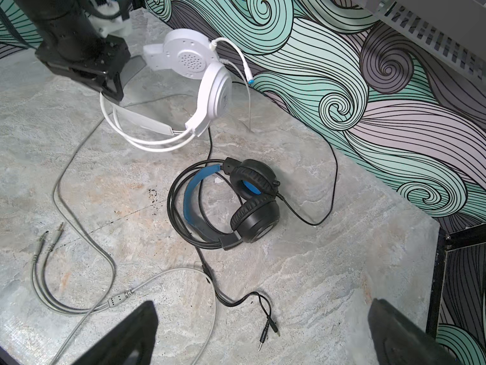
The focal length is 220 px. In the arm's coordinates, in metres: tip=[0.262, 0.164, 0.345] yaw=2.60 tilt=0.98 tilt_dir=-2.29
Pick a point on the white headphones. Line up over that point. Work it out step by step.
White headphones: at (211, 88)
Going straight down, the gripper lands at: (211, 312)
Offset right in the image ≈ -0.043 m
Offset up in the image ≈ 0.291 m
Image right, in the arm's axes = (cos(yaw), sin(yaw)) = (cos(2.60), sin(2.60)) = (-0.857, 0.516)
Image up, in the arm's axes = (-sin(yaw), cos(yaw)) = (-0.516, -0.857)
Move = offset right × image right + offset up × image up = -0.043 × (-0.857, 0.516) + 0.291 × (-0.516, -0.857) = (-0.113, -0.272) m
New position = tip + move = (0.262, 0.164) + (-0.113, -0.272) = (0.149, -0.108) m
Distance to move = √((-0.113)² + (-0.272)²) = 0.295 m
Already lined up (within 0.02 m)? 0.295 ≥ 0.02, so no
